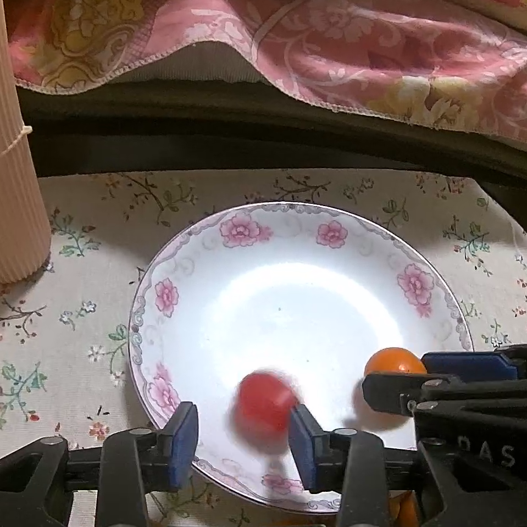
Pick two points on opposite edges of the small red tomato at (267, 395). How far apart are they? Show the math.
True size ≈ 2.7 cm
Endpoints: (254, 430), (276, 375)
Size in pixels = sqrt((276 - 254)^2 + (430 - 375)^2) = 59 px
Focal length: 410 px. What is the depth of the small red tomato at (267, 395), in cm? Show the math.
Distance from the camera = focal length * true size / size in pixels = 410 * 2.7 / 59 = 18.8 cm
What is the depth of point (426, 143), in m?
0.271
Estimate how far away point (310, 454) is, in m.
0.107
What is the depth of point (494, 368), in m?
0.164
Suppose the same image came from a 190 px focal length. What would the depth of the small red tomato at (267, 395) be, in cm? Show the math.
Distance from the camera = focal length * true size / size in pixels = 190 * 2.7 / 59 = 8.7 cm
